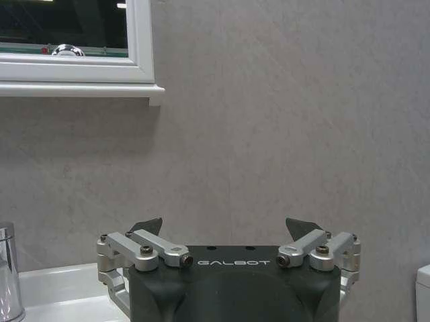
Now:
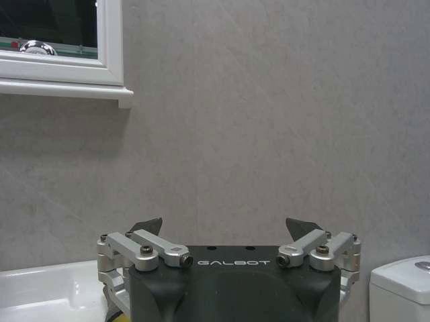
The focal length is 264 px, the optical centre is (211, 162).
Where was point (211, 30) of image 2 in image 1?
[240, 20]
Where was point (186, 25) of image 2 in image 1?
[213, 17]
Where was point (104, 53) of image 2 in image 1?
[134, 51]
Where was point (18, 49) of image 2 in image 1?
[50, 54]
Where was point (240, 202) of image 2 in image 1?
[274, 198]
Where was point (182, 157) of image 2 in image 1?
[214, 154]
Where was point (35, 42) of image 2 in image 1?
[65, 46]
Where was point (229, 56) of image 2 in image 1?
[259, 46]
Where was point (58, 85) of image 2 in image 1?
[91, 86]
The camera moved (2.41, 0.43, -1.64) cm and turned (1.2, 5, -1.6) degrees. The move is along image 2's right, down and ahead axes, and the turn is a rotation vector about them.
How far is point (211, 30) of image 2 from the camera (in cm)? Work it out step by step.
Same point in image 1: (240, 20)
Lens distortion: small
With the camera's turn undone = (240, 20) rotated by (-1.2, -5, 1.6) degrees = (220, 28)
Shift in x = 220 - 211 = 9 px, too small to triangulate
Depth ~ 72.1 cm
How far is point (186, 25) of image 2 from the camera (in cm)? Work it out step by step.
Same point in image 1: (213, 17)
Lens distortion: small
With the camera's turn undone = (213, 17) rotated by (-1.2, -5, 1.6) degrees = (194, 24)
Shift in x = 194 - 186 = 8 px, too small to triangulate
Depth ~ 69.6 cm
